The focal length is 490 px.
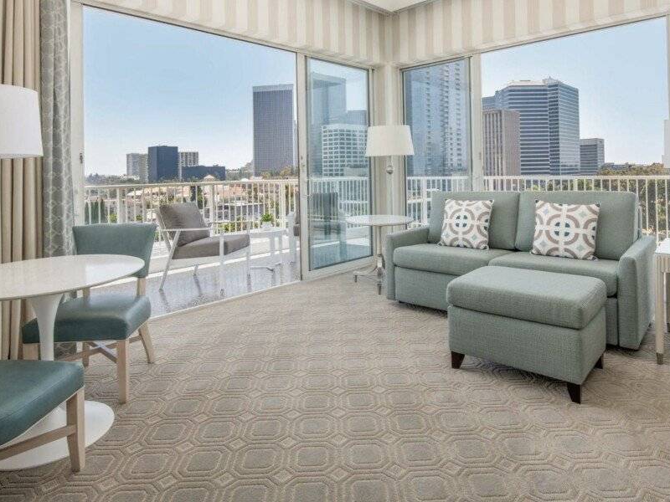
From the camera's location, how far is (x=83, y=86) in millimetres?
3303

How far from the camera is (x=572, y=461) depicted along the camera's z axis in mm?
1775

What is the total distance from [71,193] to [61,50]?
83 centimetres

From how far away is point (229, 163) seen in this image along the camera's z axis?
7312 millimetres

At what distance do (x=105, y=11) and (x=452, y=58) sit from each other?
3.37 meters

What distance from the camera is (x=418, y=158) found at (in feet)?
18.9

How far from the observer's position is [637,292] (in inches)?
108

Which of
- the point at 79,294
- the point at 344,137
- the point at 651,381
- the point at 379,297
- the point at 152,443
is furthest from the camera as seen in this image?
the point at 344,137

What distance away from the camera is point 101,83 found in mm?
6172

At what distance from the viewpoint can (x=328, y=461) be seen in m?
1.84

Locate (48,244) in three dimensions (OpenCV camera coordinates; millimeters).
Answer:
(-1659, -37, 2901)

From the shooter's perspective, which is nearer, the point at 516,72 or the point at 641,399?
the point at 641,399

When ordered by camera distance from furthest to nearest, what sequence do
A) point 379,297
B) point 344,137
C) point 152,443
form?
point 344,137, point 379,297, point 152,443

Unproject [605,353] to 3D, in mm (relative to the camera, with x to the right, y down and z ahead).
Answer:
(1589, 603, 2848)

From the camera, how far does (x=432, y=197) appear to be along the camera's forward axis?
4.38 meters

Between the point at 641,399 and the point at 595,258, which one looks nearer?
the point at 641,399

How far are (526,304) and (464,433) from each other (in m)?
0.73

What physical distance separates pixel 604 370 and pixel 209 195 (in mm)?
5262

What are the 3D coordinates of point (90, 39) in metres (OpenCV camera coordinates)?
(-2.86, -2.47, 5.82)

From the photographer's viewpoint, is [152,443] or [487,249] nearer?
[152,443]

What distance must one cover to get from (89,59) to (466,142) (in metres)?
4.56

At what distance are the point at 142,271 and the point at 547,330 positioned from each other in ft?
6.90

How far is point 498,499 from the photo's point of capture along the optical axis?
5.17ft
